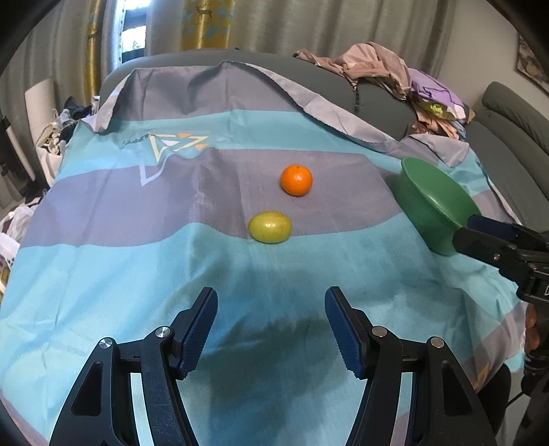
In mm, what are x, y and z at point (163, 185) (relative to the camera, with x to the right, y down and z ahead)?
(-157, -71, 266)

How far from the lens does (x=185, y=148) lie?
0.340 metres

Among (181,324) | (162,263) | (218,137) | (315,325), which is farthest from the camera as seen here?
(218,137)

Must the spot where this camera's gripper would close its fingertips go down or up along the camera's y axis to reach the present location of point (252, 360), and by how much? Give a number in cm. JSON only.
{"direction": "down", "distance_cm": 5.4}

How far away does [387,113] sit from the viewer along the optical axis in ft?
1.784

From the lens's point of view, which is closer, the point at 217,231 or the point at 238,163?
the point at 217,231

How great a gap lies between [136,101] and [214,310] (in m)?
0.563

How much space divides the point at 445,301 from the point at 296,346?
183 millimetres

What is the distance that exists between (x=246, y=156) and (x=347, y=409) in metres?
0.341

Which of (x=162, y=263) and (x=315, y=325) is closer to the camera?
(x=315, y=325)

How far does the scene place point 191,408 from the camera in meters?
0.103

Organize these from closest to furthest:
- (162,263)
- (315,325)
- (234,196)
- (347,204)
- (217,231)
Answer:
(315,325), (162,263), (217,231), (234,196), (347,204)

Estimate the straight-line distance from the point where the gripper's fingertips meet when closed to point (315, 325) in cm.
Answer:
5.4

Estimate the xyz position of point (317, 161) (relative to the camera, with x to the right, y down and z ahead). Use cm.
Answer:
(7.5, -12.5, 33.9)

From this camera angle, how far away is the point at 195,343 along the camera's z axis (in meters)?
0.075

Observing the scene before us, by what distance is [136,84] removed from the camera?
1.125ft

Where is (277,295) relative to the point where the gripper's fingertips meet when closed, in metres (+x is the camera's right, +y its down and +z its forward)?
(0.004, 0.021, 0.061)

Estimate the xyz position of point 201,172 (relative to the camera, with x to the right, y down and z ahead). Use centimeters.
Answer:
(-9.2, -8.0, 25.1)

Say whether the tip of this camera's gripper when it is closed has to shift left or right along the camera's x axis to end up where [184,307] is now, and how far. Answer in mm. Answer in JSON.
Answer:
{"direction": "left", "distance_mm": 65}

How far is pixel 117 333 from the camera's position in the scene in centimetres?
13.1

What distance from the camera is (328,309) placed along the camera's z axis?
10.7cm

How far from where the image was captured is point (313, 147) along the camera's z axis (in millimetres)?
418

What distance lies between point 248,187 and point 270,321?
0.196 m

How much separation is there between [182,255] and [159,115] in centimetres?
45.8

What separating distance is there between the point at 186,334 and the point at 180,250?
0.122 m

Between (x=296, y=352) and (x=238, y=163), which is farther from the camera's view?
(x=238, y=163)

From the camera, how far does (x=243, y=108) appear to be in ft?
1.522
